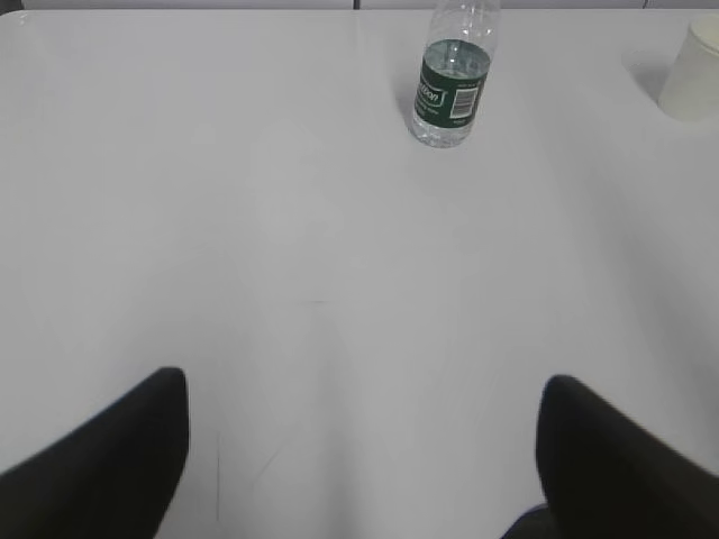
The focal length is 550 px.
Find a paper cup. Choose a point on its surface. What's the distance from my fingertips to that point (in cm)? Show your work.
Where the fingertips would meet: at (369, 396), depth ≈ 12.0 cm
Paper cup: at (690, 94), depth ≈ 55.1 cm
Ahead = object depth − fingertip depth = 55.1 − 12.0 = 43.1 cm
Right of the fingertips ≈ 32.4 cm
Down from the fingertips ≈ -18.6 cm
Straight-line distance = √(ahead² + right² + down²) = √(43.1² + 32.4² + (-18.6)²) = 57.0 cm
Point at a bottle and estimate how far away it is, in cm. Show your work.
Location: (461, 47)
Edges: (422, 63), (486, 78)
Span in pixels = √((486 − 422)² + (78 − 63)²) = 66 px
Actual span ≈ 5.4 cm
Depth = focal length × actual span / span in pixels = 550 × 5.4 / 66 = 45.0 cm
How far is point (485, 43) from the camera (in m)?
0.440
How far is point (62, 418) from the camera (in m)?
0.334
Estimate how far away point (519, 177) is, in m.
0.496
